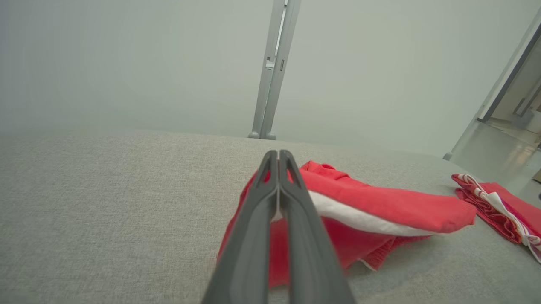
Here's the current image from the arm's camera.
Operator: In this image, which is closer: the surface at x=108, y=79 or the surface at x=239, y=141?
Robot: the surface at x=239, y=141
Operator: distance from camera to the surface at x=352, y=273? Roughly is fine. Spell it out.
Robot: twenty-two centimetres
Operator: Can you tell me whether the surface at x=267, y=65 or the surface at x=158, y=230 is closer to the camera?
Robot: the surface at x=158, y=230
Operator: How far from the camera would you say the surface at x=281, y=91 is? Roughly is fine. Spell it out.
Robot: seventy-two centimetres
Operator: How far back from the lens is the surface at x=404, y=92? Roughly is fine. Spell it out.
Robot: eighty-one centimetres
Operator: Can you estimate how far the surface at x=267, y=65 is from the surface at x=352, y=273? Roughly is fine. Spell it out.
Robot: sixty centimetres
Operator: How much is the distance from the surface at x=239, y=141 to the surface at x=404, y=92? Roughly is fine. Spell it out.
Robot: seventy-four centimetres
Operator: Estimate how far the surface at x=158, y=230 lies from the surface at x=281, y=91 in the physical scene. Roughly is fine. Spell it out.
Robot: sixty centimetres
